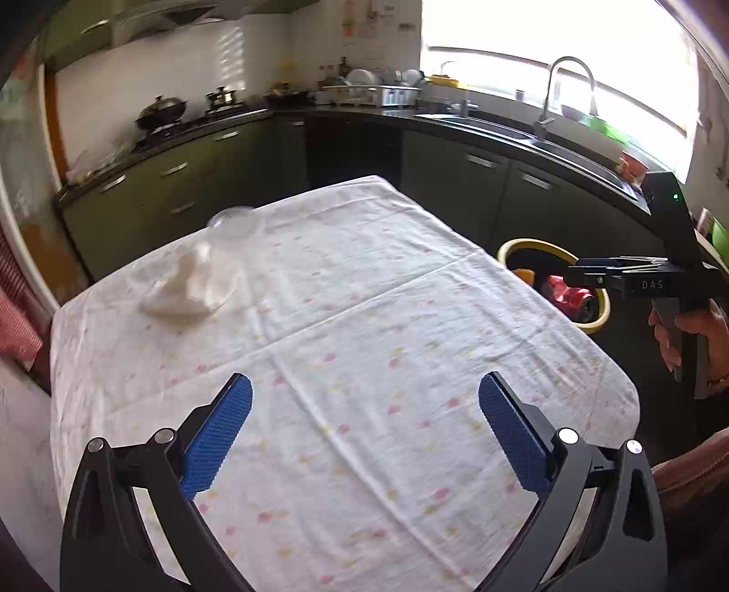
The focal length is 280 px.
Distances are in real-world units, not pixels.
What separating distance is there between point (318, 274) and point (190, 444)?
0.259 m

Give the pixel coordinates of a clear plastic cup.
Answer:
(237, 223)

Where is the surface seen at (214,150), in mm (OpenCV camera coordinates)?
(-756, -771, 1146)

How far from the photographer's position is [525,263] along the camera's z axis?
0.477 metres

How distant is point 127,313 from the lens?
26.0cm

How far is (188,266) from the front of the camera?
0.266m

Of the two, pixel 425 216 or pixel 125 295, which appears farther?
pixel 425 216

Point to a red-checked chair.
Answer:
(18, 319)

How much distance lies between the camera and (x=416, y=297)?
0.286 meters

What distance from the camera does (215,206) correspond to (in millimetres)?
1322

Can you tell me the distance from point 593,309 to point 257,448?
0.534 meters

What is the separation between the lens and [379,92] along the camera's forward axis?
1038 mm

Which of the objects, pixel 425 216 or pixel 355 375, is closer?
pixel 355 375

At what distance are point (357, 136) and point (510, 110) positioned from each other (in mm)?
734

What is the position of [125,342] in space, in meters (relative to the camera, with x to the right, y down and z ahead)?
(-0.268, 0.047, 0.230)

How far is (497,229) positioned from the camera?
2.614ft

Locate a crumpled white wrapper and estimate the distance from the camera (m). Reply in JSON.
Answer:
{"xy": [182, 287], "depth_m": 0.258}

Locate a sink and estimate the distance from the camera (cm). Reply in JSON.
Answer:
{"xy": [524, 132], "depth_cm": 87.9}

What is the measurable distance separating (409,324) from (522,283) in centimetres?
16.4

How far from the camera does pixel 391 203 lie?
0.431 metres

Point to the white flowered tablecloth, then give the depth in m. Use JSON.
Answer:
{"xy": [387, 328], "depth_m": 0.256}

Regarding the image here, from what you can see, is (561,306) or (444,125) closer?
(561,306)
